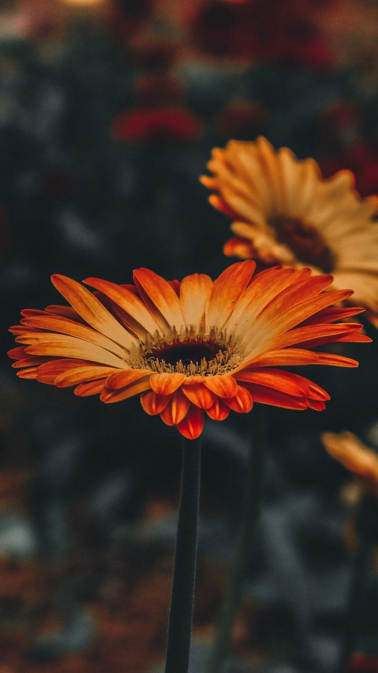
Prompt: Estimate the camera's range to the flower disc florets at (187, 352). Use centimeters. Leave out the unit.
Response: 29.6

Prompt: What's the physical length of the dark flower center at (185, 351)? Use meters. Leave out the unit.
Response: 0.023

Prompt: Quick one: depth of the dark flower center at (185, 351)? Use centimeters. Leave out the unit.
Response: 29.6

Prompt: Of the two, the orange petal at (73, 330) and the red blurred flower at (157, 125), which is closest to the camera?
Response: orange petal

